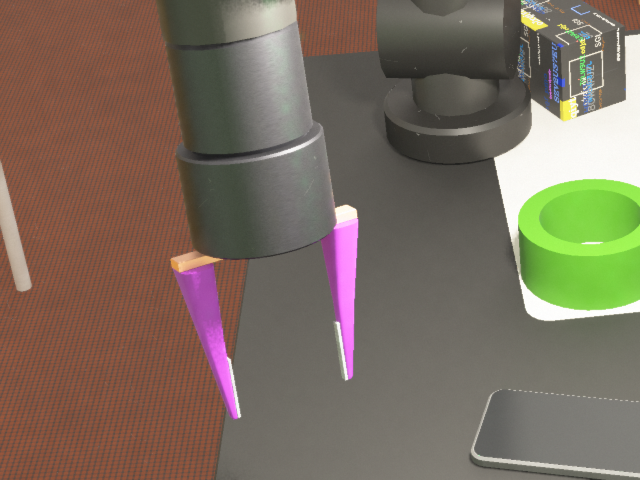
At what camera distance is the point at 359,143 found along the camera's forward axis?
1.48m

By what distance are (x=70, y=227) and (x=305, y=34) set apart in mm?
873

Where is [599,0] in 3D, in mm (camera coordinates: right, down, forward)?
(633, -542, 3788)

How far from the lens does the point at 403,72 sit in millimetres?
1412

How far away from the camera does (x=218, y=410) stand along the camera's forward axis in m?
2.67

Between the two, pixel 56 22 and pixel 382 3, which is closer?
pixel 382 3

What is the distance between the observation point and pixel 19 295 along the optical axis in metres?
3.03

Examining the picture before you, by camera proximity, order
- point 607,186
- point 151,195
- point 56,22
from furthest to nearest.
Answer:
point 56,22, point 151,195, point 607,186

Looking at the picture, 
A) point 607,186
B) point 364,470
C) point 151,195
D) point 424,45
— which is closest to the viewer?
point 364,470

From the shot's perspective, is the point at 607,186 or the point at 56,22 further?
the point at 56,22

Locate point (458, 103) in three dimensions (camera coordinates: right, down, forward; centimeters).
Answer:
(11.7, -11.6, 141.8)

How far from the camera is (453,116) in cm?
142.4

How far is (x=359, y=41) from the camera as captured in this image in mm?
3751

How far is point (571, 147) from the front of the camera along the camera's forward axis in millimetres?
1427

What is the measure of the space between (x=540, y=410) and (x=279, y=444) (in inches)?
7.00

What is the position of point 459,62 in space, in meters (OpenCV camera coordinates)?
(0.116, -0.147, 1.385)

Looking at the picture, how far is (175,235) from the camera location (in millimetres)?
3141

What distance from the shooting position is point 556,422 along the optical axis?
1110mm

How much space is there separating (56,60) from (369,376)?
9.131ft

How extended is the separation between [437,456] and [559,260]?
7.49 inches

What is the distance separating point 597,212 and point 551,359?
15.6 cm

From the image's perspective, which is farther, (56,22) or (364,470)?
(56,22)

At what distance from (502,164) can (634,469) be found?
0.41 m
